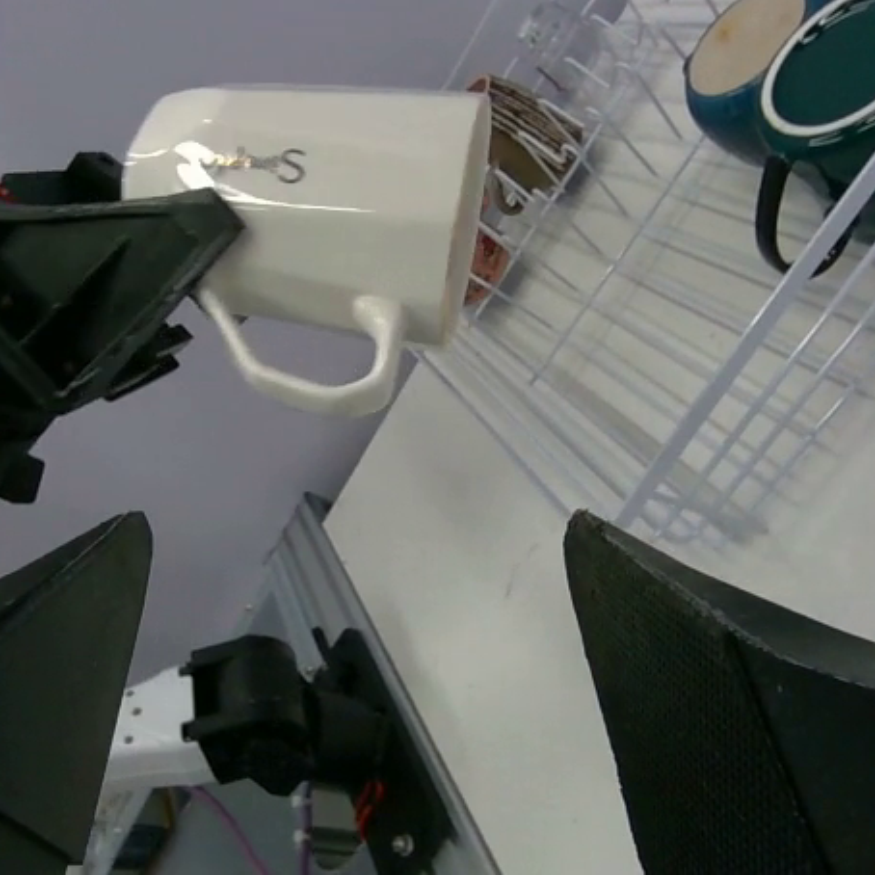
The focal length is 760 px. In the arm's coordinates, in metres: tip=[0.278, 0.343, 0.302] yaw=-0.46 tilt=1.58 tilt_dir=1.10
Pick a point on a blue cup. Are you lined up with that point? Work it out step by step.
Blue cup: pixel (733, 56)
Going straight down, the gripper lands: right of the image
Error right in the image ≈ 0.078 m, ignoring height (the point only appears left of the landing spot because of the viewpoint)
Error up in the image ≈ 0.313 m
Image right, in the arm's axes = (cos(yaw), sin(yaw)) = (cos(-0.46), sin(-0.46)) = (0.896, -0.444)
Image up, in the arm's axes = (-sin(yaw), cos(yaw)) = (0.444, 0.896)
Move = error right * image right + error up * image up = 0.078 * (0.896, -0.444) + 0.313 * (0.444, 0.896) = (0.209, 0.246) m
Target = tip + move = (0.278, 0.343) + (0.209, 0.246) = (0.487, 0.589) m
Distance to move = sqrt(0.209^2 + 0.246^2) = 0.323 m
Lined up (within 0.02 m)? 0.323 >= 0.02, so no
